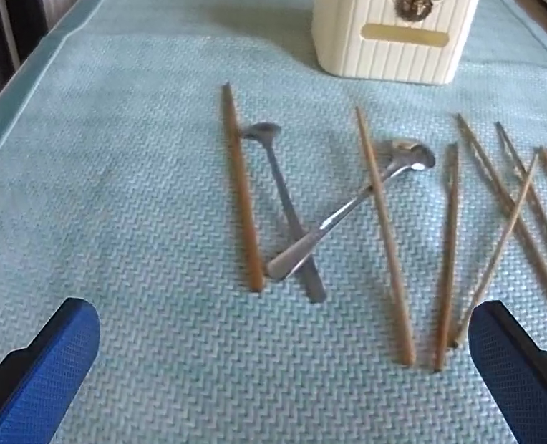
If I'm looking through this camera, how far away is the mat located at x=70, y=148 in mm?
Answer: Roughly 359 mm.
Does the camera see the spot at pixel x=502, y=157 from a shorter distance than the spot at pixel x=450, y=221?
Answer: Nope.
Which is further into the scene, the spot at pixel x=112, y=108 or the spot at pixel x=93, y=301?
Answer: The spot at pixel x=112, y=108.
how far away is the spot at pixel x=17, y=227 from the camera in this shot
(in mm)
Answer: Roughly 297 mm.
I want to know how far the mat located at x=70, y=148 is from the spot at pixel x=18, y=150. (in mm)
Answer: Roughly 53 mm.
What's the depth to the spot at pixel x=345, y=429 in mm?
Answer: Roughly 224 mm.
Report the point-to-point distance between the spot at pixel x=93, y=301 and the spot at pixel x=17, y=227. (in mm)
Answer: Roughly 96 mm.
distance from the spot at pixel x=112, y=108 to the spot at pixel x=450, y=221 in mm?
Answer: Roughly 321 mm.
